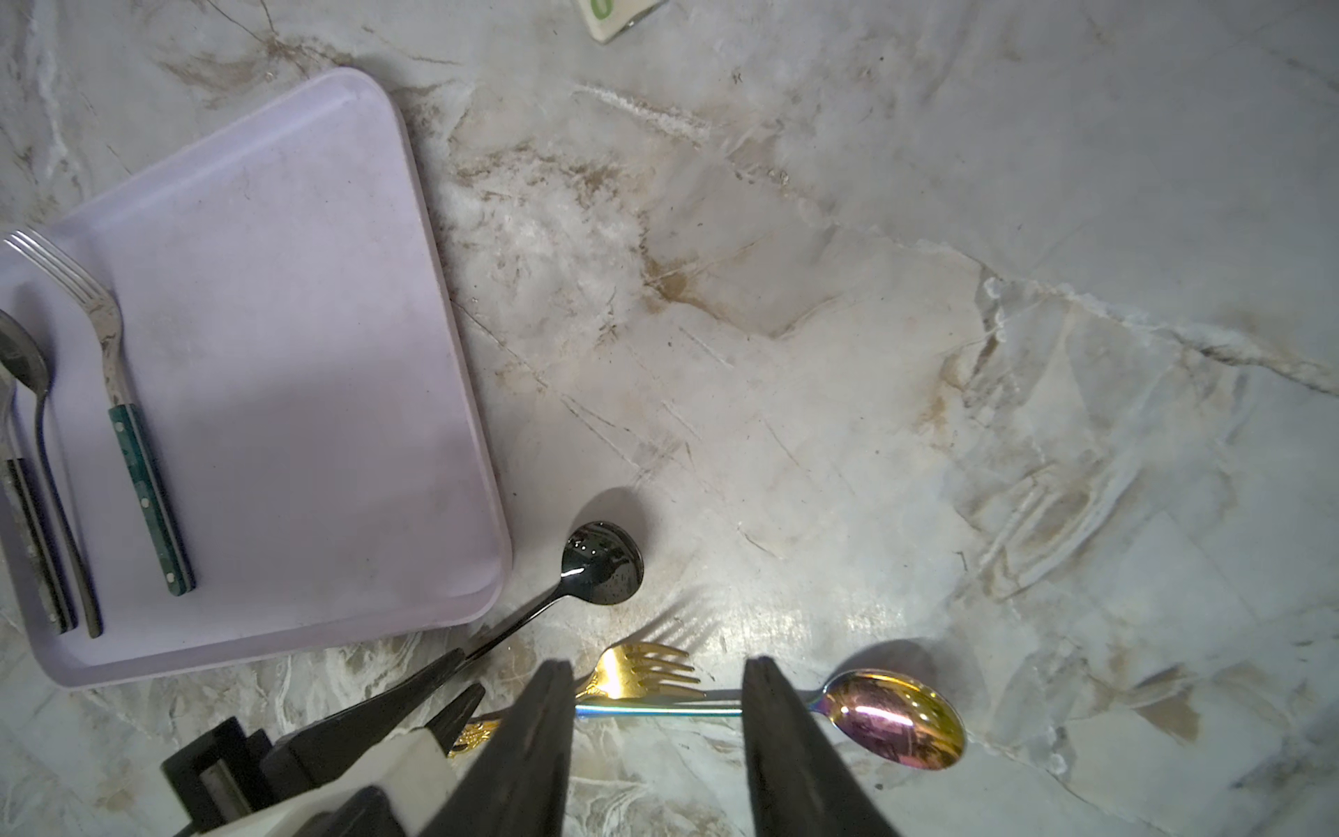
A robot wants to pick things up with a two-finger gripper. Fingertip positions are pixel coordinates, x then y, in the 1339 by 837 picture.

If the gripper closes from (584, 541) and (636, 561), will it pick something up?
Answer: No

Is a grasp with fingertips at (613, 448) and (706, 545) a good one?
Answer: No

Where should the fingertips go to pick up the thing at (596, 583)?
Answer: [[559, 517], [651, 609]]

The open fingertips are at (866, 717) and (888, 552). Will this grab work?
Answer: No

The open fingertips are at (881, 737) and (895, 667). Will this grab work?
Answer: No

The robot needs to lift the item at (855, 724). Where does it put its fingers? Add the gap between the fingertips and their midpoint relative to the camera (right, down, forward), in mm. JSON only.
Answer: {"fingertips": [[879, 765], [898, 637]], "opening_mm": 57, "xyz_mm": [101, 118, 207]}

